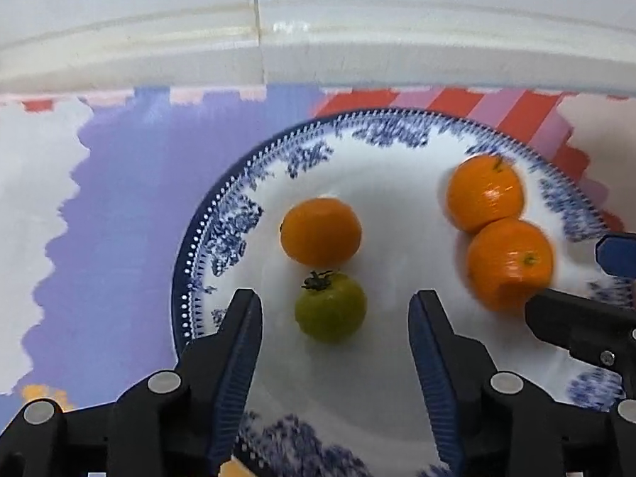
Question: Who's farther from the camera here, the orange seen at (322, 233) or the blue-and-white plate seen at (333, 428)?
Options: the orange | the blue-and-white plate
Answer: the orange

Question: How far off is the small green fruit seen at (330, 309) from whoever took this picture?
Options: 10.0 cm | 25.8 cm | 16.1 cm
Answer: 16.1 cm

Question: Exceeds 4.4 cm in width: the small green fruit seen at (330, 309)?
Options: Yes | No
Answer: No

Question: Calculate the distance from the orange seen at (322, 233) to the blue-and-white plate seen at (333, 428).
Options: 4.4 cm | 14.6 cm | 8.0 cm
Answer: 8.0 cm

